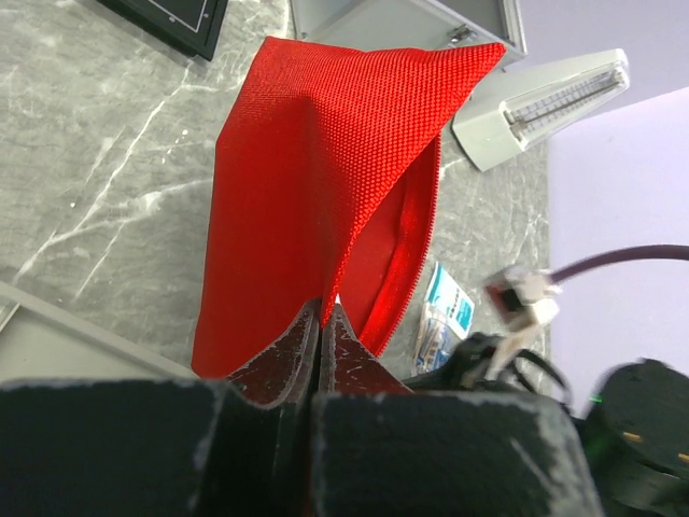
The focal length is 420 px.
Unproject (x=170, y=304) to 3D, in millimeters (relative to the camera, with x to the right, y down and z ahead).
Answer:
(-118, 30, 288)

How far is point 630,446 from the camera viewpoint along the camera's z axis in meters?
0.198

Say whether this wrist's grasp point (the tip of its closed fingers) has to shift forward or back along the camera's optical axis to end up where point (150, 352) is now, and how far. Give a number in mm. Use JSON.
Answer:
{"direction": "forward", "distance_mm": 93}

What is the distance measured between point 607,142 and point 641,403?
758 mm

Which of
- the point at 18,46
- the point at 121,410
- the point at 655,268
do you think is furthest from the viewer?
the point at 655,268

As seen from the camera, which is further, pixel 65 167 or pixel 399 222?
pixel 65 167

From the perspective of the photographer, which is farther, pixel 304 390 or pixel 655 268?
pixel 655 268

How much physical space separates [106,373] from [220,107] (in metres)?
0.211

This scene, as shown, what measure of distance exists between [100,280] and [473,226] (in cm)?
47.9

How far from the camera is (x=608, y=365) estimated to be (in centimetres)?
70.7

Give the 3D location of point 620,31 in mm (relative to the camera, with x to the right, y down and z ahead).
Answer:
(434, -359, 652)

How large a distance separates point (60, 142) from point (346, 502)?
0.969ft

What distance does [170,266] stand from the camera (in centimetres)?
29.1

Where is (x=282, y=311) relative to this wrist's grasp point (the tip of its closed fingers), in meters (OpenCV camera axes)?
(-0.017, 0.002, 0.012)

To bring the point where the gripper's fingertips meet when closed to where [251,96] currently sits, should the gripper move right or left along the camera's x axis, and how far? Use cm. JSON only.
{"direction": "left", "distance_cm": 2.8}

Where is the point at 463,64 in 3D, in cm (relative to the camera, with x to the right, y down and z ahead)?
(3.4, -5.6, 11.9)

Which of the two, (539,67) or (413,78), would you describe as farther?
(539,67)

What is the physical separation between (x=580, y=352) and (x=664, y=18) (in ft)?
1.772

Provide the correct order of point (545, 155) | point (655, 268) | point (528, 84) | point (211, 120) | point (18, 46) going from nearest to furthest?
1. point (18, 46)
2. point (211, 120)
3. point (528, 84)
4. point (655, 268)
5. point (545, 155)

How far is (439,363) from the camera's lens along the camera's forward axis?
464 millimetres

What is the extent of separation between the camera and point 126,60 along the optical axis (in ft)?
0.936

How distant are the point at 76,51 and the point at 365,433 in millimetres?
324

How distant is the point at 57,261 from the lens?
245 millimetres

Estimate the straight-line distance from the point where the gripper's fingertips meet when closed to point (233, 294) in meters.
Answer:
0.053

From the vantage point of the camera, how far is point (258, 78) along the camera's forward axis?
0.157 m

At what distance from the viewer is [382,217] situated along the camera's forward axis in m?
0.188

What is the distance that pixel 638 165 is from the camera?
2.477 ft
